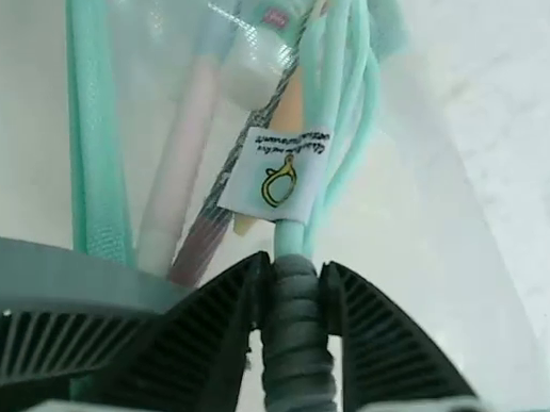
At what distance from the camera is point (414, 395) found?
8.6 cm

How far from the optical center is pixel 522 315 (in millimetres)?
272

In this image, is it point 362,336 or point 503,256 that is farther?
point 503,256

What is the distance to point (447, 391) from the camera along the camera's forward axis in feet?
0.284

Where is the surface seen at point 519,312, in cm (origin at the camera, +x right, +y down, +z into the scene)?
(14.1, 6.2, 27.2)

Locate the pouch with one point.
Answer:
(451, 267)

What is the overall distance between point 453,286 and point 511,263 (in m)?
0.034

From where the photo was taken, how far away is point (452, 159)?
0.793 ft

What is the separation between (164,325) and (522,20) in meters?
0.210

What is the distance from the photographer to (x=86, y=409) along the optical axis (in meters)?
0.079

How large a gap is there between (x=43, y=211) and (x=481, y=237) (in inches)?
9.12

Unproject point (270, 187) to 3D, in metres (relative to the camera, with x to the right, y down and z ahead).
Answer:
(-0.001, -0.006, 0.148)

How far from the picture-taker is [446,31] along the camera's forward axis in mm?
220

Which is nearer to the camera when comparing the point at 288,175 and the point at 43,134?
the point at 288,175

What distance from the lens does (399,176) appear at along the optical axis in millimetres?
245

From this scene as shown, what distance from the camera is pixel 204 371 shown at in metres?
0.096

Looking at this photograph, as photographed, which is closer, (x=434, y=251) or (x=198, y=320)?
(x=198, y=320)
